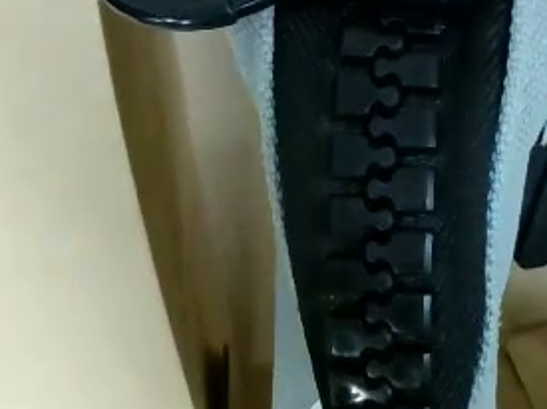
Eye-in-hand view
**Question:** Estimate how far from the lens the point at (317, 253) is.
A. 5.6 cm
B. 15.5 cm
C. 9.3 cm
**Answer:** C. 9.3 cm

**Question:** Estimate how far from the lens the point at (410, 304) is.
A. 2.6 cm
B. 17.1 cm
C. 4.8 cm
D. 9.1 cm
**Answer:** D. 9.1 cm

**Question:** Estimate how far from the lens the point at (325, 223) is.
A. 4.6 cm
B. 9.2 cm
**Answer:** B. 9.2 cm

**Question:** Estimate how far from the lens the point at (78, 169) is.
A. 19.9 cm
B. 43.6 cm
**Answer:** A. 19.9 cm

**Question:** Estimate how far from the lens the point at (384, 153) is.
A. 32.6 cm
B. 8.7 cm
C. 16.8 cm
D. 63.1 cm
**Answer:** B. 8.7 cm

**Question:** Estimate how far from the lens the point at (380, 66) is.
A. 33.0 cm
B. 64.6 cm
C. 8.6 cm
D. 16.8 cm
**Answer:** C. 8.6 cm

